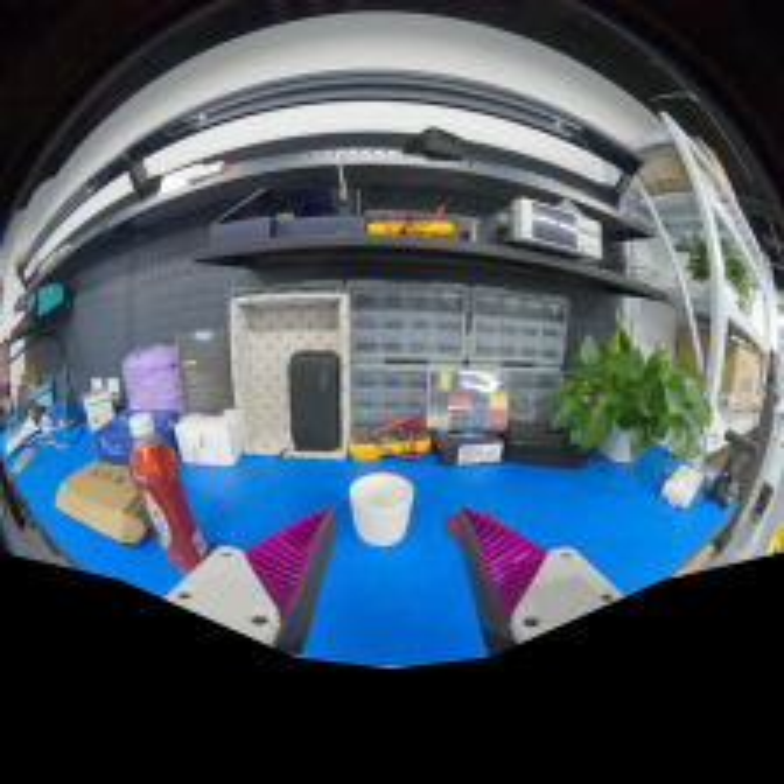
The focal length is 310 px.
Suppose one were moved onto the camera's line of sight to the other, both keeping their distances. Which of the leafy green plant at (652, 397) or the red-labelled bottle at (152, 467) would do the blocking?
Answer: the red-labelled bottle
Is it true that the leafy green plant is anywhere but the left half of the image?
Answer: yes
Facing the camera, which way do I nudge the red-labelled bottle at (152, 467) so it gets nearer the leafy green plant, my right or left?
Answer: left
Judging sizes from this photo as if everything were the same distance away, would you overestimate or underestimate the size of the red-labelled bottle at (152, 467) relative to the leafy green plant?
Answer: overestimate
